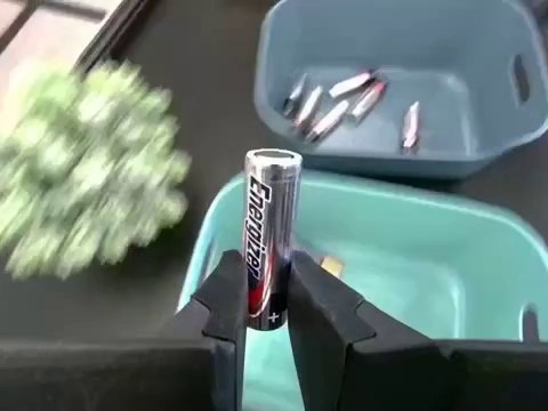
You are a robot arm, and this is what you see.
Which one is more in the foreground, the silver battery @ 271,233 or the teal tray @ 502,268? The silver battery.
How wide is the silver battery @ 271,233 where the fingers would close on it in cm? 1.2 cm.
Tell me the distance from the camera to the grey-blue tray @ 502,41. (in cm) 30.9 cm.
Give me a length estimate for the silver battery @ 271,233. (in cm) 4.8 cm.
